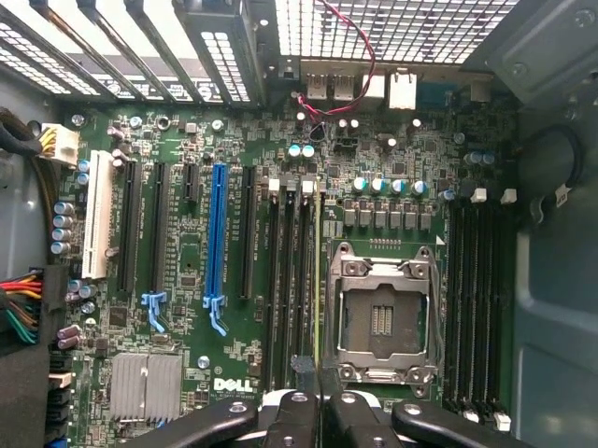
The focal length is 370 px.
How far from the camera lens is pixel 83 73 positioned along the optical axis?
0.714 ft

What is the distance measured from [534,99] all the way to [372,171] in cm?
10.3

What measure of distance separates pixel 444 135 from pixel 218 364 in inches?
8.91

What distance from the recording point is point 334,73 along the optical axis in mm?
242

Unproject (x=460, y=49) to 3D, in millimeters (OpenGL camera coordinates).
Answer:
(93, 103, -208)

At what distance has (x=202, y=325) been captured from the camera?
0.26 m

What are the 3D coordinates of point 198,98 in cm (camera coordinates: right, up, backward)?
(-6.8, 8.9, -25.0)

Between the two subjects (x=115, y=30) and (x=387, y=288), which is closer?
(x=115, y=30)

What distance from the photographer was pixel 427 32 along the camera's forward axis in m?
0.19

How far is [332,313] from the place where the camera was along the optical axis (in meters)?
0.25

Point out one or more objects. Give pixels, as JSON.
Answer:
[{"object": "ram", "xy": [317, 280]}]

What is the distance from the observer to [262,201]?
259 mm

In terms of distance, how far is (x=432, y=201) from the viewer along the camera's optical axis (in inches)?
10.18

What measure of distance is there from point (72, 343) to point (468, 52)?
1.032 ft

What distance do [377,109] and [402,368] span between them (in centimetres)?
17.7

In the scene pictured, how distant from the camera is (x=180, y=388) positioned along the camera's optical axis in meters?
0.25

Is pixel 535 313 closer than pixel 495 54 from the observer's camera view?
No

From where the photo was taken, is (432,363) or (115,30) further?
(432,363)
